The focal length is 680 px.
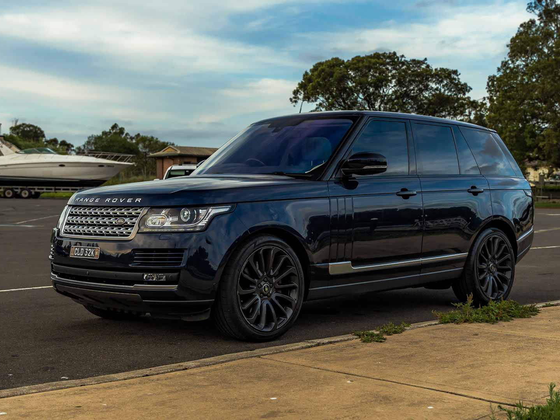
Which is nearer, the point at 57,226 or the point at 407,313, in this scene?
the point at 57,226

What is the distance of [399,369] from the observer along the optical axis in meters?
4.36

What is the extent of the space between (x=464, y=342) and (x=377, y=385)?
1.46 metres

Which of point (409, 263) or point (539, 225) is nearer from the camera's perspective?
point (409, 263)

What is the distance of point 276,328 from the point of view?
5540mm

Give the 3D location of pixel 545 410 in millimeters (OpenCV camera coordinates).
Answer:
(1313, 988, 3318)

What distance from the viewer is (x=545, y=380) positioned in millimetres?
4053

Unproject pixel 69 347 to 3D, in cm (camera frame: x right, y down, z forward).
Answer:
(-169, 111, 546)

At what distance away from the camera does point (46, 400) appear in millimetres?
3789

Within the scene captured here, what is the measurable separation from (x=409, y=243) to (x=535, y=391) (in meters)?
2.79

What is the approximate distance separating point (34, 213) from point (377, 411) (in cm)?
2920

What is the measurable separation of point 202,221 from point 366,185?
1780 mm

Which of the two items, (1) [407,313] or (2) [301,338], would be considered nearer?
(2) [301,338]

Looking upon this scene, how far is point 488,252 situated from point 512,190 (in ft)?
2.94

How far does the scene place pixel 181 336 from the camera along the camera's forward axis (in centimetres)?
585

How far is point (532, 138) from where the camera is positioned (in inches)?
1903

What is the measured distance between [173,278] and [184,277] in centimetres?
9

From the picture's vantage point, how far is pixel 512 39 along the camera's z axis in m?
52.1

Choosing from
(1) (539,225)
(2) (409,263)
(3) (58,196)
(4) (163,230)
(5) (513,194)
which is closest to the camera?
(4) (163,230)

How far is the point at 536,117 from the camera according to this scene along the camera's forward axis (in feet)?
158

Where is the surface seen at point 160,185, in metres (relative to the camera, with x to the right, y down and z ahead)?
(-0.98, -0.20, 5.58)

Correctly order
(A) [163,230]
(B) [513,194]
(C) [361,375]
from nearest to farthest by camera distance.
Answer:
(C) [361,375], (A) [163,230], (B) [513,194]

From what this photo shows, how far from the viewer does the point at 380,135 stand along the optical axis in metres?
6.63
